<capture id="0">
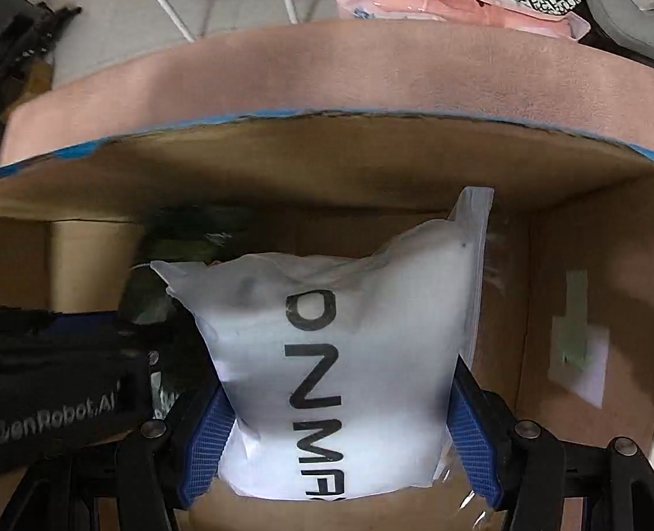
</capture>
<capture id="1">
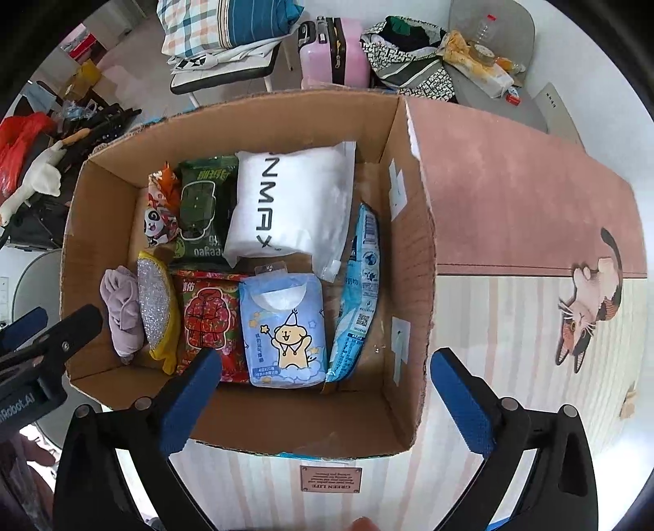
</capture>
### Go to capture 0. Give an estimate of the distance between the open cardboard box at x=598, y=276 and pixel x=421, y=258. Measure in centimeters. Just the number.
7.7

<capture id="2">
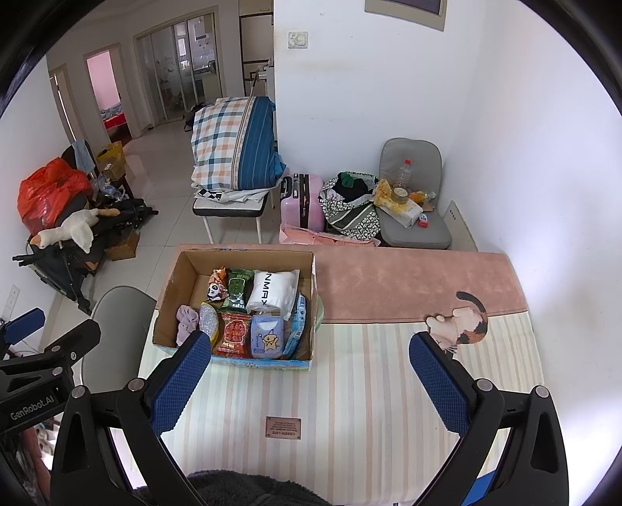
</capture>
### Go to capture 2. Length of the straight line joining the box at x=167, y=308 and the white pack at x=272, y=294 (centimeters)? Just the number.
24.8

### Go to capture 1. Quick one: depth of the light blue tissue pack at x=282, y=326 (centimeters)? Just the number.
21.0

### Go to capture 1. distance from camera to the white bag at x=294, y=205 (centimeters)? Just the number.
18.8

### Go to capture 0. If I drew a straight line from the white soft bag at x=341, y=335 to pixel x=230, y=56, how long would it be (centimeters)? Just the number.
7.7

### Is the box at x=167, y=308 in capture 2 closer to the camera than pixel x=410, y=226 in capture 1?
no

